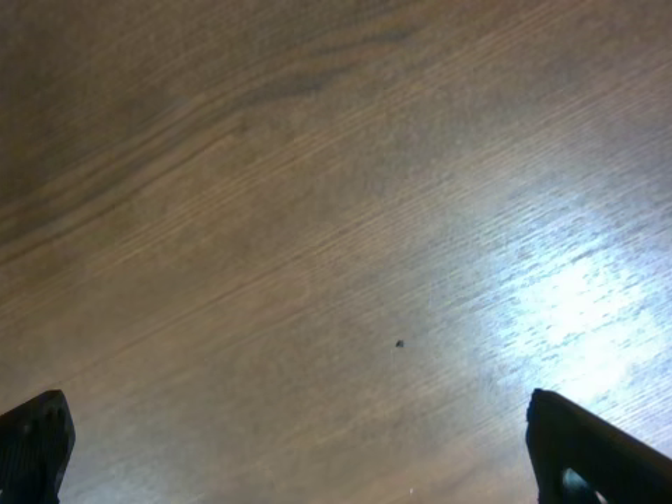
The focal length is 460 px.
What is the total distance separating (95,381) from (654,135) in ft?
1.109

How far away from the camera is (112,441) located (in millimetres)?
262

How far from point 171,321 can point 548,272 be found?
214 mm

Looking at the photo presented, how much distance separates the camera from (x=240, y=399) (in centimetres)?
26.4

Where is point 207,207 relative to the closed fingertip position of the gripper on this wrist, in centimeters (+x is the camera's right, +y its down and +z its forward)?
(-5.9, -5.8, 14.5)

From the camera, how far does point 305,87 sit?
232 millimetres

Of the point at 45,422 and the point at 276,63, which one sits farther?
the point at 276,63

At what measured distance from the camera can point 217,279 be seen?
0.813 feet

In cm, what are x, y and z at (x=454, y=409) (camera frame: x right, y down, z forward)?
(7.0, 9.4, 27.9)

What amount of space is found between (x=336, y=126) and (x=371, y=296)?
9.5 centimetres

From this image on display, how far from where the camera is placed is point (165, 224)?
23.9 centimetres

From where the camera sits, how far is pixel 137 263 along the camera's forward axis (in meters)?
0.241

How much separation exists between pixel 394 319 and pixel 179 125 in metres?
0.158

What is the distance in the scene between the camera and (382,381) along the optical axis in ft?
0.888

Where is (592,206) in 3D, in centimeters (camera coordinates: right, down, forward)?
(13.9, -2.5, 26.2)

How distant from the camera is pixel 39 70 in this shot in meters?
0.216

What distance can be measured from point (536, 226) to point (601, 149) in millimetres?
51

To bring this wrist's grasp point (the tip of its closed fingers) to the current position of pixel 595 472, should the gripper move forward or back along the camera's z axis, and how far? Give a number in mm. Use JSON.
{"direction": "back", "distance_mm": 19}

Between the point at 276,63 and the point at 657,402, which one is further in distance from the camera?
the point at 657,402

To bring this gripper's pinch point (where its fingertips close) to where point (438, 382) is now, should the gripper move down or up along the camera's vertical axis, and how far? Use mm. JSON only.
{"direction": "down", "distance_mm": 42}

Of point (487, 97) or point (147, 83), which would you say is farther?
point (487, 97)

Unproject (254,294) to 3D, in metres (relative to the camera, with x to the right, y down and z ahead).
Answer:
(-0.046, 0.024, 0.252)

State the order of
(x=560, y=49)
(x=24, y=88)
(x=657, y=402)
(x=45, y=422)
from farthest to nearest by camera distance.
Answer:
(x=657, y=402)
(x=560, y=49)
(x=24, y=88)
(x=45, y=422)

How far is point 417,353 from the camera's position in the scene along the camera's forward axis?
0.269 metres

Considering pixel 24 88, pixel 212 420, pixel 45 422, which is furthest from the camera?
pixel 212 420

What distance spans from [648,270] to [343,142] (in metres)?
0.188

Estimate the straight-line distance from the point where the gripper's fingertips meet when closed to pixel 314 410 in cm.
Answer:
18.6
